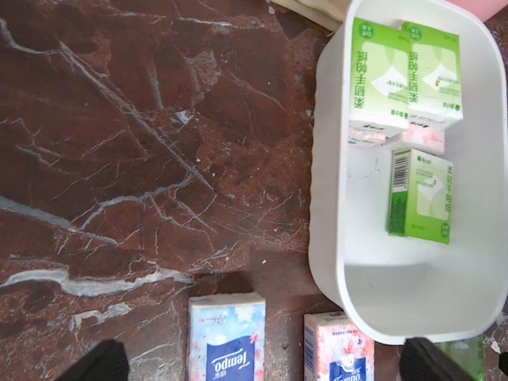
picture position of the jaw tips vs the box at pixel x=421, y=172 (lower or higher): lower
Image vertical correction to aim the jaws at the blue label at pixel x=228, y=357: down
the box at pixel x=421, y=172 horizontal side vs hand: right
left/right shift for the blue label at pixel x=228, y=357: left by 22 millimeters
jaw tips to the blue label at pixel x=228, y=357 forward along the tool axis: 61 millimeters
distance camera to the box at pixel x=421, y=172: 254 millimeters
